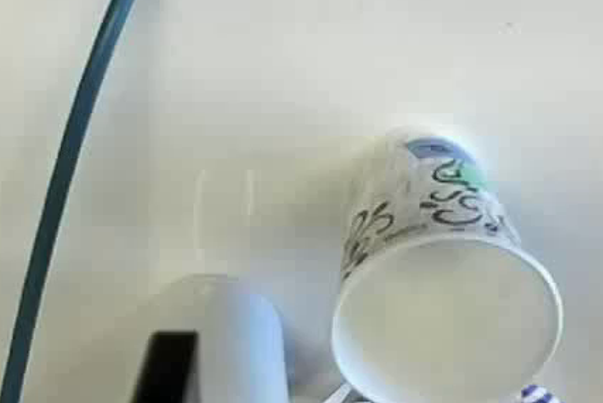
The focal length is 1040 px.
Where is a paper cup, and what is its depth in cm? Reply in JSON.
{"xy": [445, 328], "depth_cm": 39.4}
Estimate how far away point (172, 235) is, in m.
0.502
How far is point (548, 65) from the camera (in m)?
0.450
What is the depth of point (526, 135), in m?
0.469
